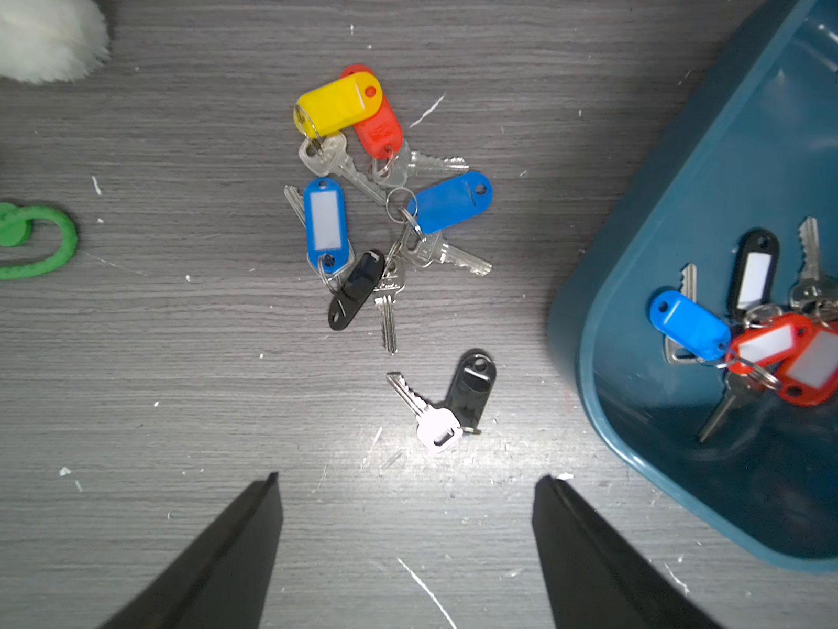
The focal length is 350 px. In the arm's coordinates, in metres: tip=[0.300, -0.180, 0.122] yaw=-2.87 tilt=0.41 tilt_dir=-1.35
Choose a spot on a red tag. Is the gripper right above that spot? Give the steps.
Red tag: at (378, 132)
Going straight down, the gripper lands at: (394, 384)
Gap right in the picture ≈ -0.007 m
Gap up in the picture ≈ 0.131 m
Picture right, in the arm's axes = (cos(yaw), sin(yaw)) = (cos(-2.87), sin(-2.87)) = (-0.963, -0.268)
Picture up, in the arm's axes = (-sin(yaw), cos(yaw)) = (0.268, -0.963)
Move = gap right × picture right + gap up × picture up = -0.007 × (-0.963, -0.268) + 0.131 × (0.268, -0.963) = (0.042, -0.124) m
Goal = tip + move = (0.300, -0.180) + (0.042, -0.124) = (0.342, -0.304) m
Distance to move = √(0.042² + (-0.124)²) = 0.131 m
Lined up (within 0.02 m)? 0.131 ≥ 0.02, so no
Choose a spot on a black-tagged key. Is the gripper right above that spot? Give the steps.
Black-tagged key: at (361, 282)
Going straight down, the gripper lands at: (394, 384)
Gap right in the picture ≈ -0.018 m
Gap up in the picture ≈ 0.056 m
Picture right, in the arm's axes = (cos(yaw), sin(yaw)) = (cos(-2.87), sin(-2.87)) = (-0.963, -0.268)
Picture up, in the arm's axes = (-sin(yaw), cos(yaw)) = (0.268, -0.963)
Move = gap right × picture right + gap up × picture up = -0.018 × (-0.963, -0.268) + 0.056 × (0.268, -0.963) = (0.032, -0.049) m
Goal = tip + move = (0.300, -0.180) + (0.032, -0.049) = (0.332, -0.229) m
Distance to move = √(0.032² + (-0.049)²) = 0.059 m
Lined up (within 0.02 m)? 0.059 ≥ 0.02, so no
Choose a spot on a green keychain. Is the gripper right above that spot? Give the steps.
Green keychain: at (1, 230)
Going straight down, the gripper lands at: (394, 384)
Gap right in the picture ≈ -0.212 m
Gap up in the picture ≈ 0.084 m
Picture right, in the arm's axes = (cos(yaw), sin(yaw)) = (cos(-2.87), sin(-2.87)) = (-0.963, -0.268)
Picture up, in the arm's axes = (-sin(yaw), cos(yaw)) = (0.268, -0.963)
Move = gap right × picture right + gap up × picture up = -0.212 × (-0.963, -0.268) + 0.084 × (0.268, -0.963) = (0.227, -0.024) m
Goal = tip + move = (0.300, -0.180) + (0.227, -0.024) = (0.527, -0.204) m
Distance to move = √(0.227² + (-0.024)²) = 0.228 m
Lined up (within 0.02 m)? 0.228 ≥ 0.02, so no
